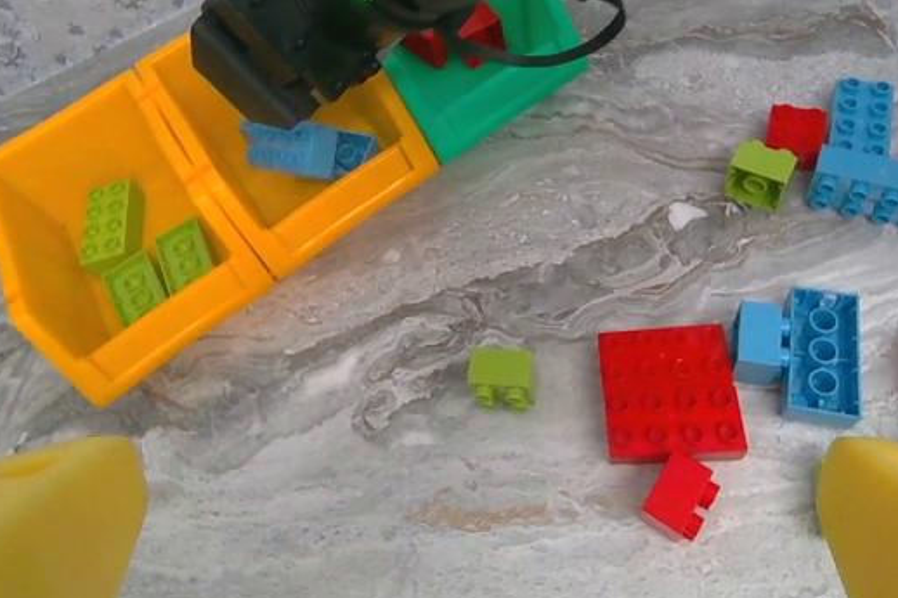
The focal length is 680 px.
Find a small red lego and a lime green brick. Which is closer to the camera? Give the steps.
Small red lego: at (687, 487), depth ≈ 29.9 cm
Lime green brick: at (111, 215), depth ≈ 46.0 cm
Compare the depths: 29.9 < 46.0
Closer: small red lego
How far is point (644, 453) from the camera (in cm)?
32.1
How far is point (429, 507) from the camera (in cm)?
34.4
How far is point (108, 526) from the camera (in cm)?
8.6
